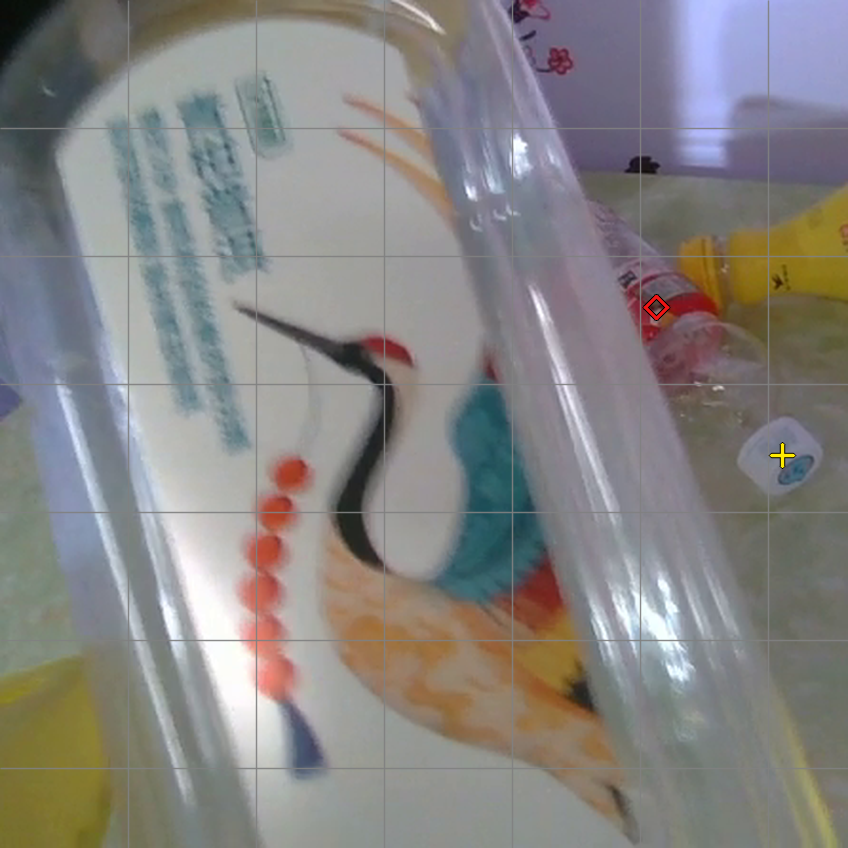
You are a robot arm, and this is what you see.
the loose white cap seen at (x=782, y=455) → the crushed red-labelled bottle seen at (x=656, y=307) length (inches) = 4
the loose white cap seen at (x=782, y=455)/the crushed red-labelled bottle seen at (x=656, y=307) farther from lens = crushed red-labelled bottle
